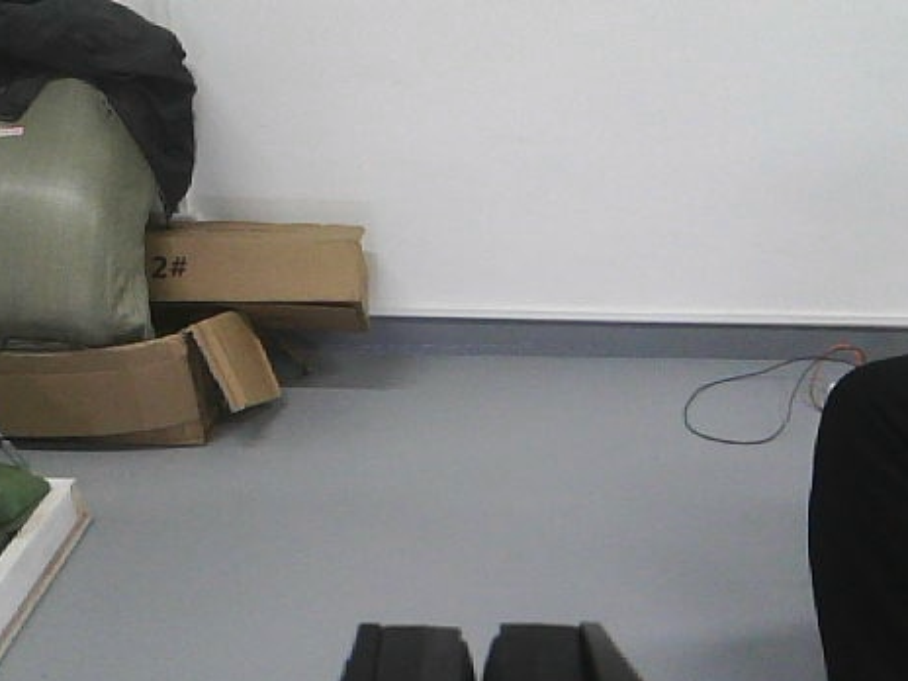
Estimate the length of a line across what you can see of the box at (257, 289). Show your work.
True span: about 25.2 cm
Endpoints: (257, 224), (257, 327)
Span in the image = 327 - 224 = 103 px
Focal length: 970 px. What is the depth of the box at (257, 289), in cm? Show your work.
Depth = focal length * true span / span in the image = 970 * 25.2 / 103 = 237.3 cm
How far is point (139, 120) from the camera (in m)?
2.090
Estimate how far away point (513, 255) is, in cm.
246.0
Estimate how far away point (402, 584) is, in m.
1.670
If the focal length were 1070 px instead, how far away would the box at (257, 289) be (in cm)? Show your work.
Depth = focal length * true span / span in the image = 1070 * 25.2 / 103 = 261.8 cm
